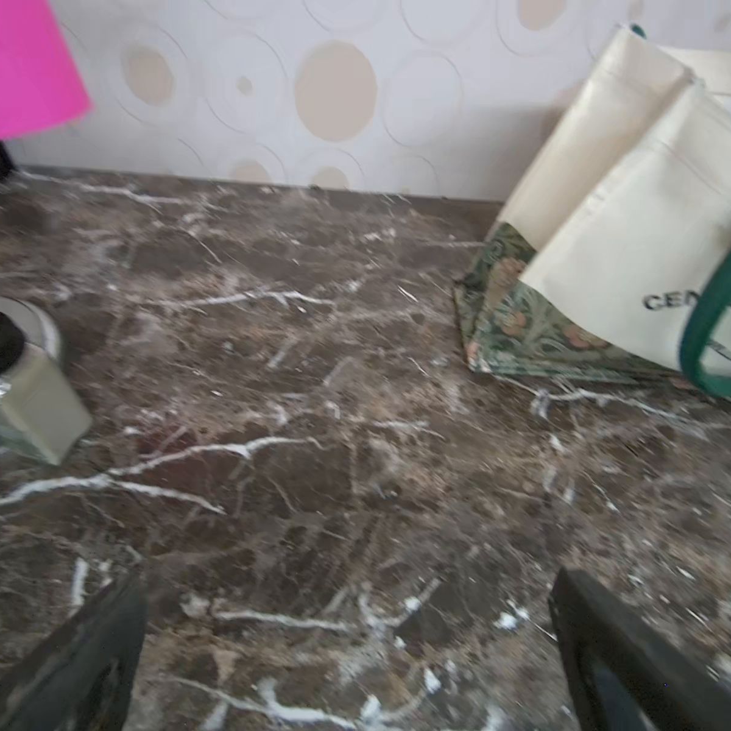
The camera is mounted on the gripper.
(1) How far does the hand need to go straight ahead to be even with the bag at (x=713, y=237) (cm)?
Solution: 18.2 centimetres ahead.
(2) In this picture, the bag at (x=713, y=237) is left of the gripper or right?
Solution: Right!
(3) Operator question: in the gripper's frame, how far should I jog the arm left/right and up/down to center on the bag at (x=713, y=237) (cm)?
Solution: Shift 21.3 centimetres to the right and 4.3 centimetres up.
